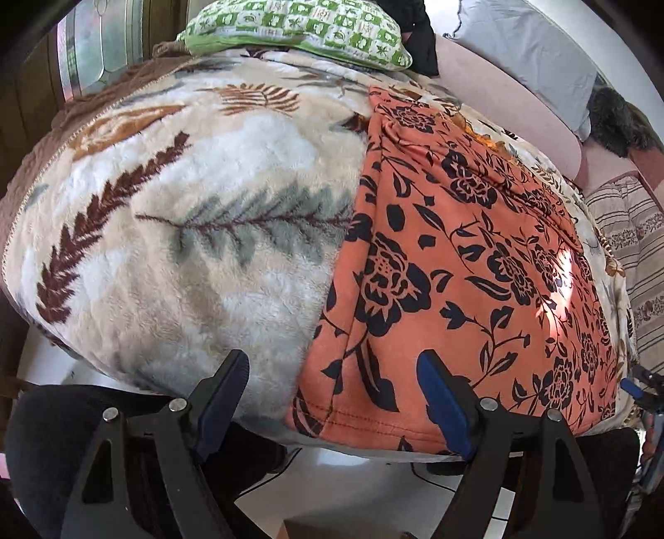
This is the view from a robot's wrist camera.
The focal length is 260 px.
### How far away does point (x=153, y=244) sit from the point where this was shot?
13.4 cm.

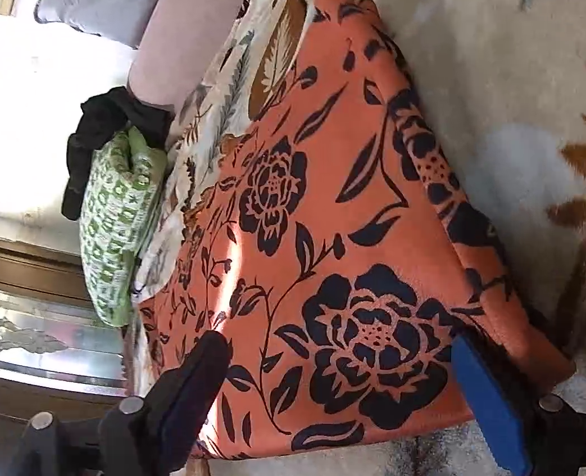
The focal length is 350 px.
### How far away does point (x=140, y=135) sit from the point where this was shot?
76.1 cm.

